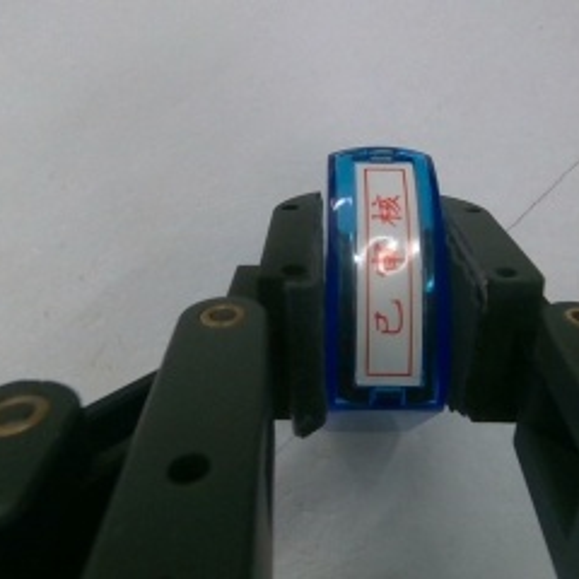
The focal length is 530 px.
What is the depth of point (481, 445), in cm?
13.3
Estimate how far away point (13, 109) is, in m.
0.151
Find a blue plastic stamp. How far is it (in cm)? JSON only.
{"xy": [387, 302], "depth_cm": 9.7}
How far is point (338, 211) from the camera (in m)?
0.102
